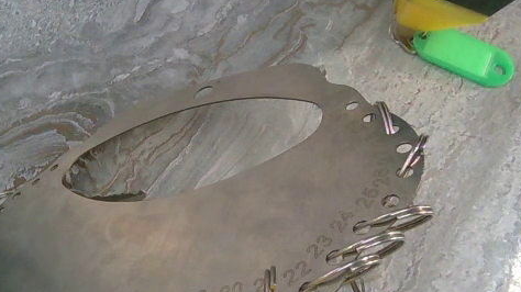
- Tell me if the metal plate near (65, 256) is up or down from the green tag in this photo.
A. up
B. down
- B.
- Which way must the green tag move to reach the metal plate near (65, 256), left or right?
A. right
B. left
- B.
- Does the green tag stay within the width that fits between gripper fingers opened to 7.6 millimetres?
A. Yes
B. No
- B.
